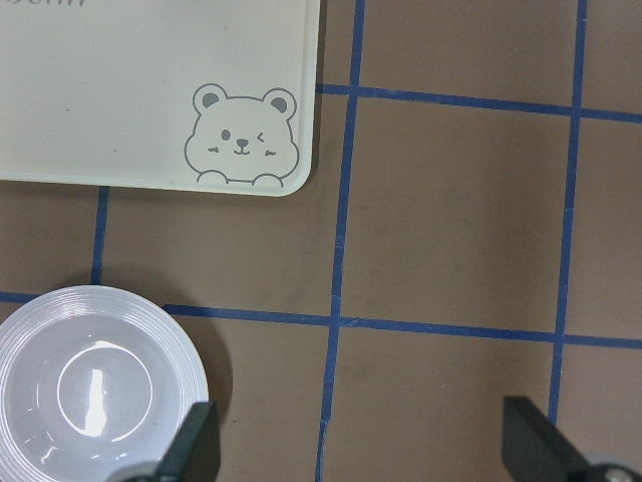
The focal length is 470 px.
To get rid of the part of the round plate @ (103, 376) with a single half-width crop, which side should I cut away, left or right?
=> left
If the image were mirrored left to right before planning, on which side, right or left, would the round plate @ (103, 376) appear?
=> right
